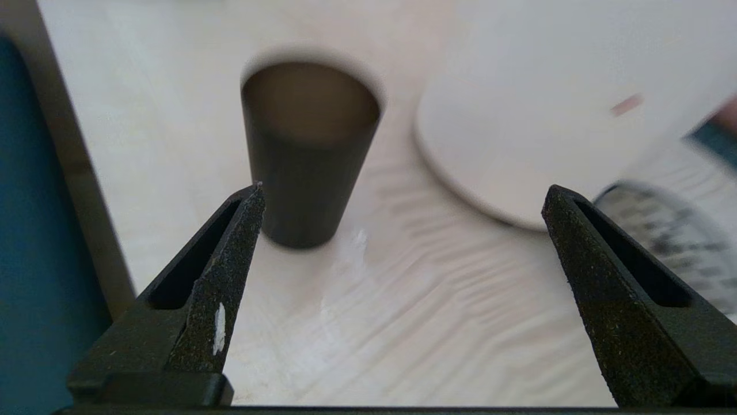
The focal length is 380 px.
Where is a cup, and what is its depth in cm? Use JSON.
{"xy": [311, 107], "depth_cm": 22.6}
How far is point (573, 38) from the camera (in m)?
0.223
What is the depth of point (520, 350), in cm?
27.2
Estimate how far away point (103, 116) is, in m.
0.330
